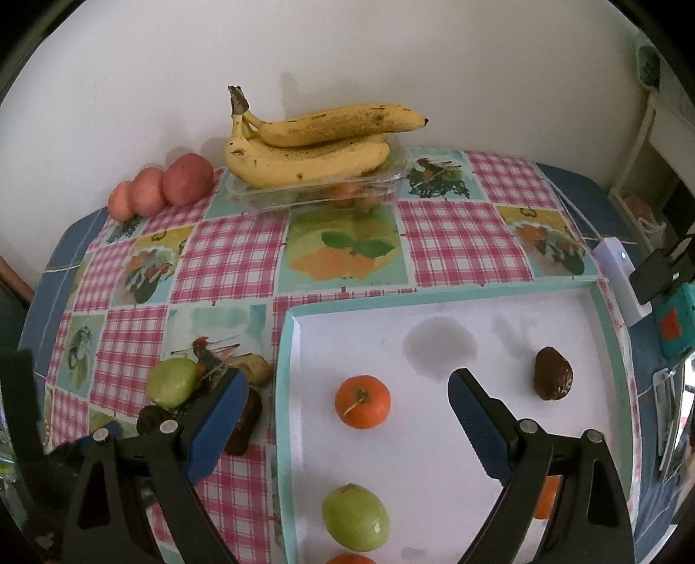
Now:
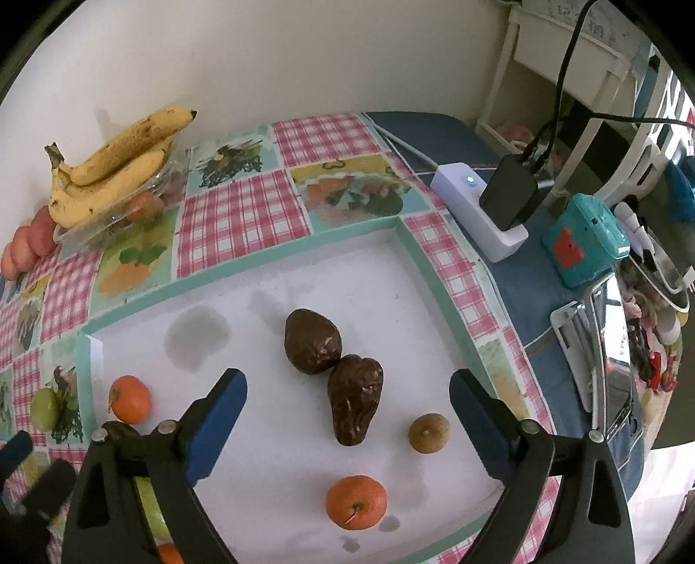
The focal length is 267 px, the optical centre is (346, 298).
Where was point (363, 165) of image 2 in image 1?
[549, 220]
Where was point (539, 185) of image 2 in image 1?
[673, 277]
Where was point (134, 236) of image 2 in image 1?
[338, 221]
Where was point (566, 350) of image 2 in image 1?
[657, 404]
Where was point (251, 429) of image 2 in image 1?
hidden
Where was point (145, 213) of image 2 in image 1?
[362, 202]
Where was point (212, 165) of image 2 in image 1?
[415, 175]
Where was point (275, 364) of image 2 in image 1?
[511, 383]
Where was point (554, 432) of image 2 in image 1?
[640, 464]
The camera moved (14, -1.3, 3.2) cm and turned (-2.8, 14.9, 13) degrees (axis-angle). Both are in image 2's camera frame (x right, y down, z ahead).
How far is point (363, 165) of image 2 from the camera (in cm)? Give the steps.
In image 1: (549, 220)
Lens distortion: too large to triangulate
Depth by eye ≈ 27.7 cm
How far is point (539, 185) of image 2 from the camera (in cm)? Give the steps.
In image 1: (673, 277)
Lens distortion: too large to triangulate
Depth by eye ≈ 15.6 cm
